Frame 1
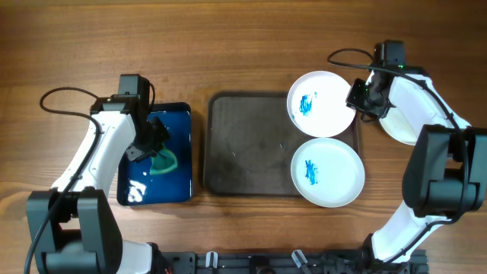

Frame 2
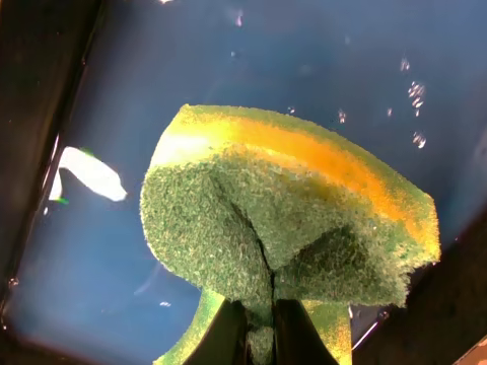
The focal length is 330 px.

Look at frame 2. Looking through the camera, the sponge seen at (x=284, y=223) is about 71mm away.
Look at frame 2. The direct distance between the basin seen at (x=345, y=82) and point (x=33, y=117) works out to 117mm.
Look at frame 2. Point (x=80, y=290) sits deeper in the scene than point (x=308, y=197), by 102mm.
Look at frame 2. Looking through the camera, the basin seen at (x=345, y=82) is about 123mm away.
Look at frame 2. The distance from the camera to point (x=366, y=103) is 125mm.
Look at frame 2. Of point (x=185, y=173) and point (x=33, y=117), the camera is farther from point (x=33, y=117).
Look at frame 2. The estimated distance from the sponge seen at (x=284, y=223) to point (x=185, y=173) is 24mm.
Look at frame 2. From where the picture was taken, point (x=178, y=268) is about 82mm away.
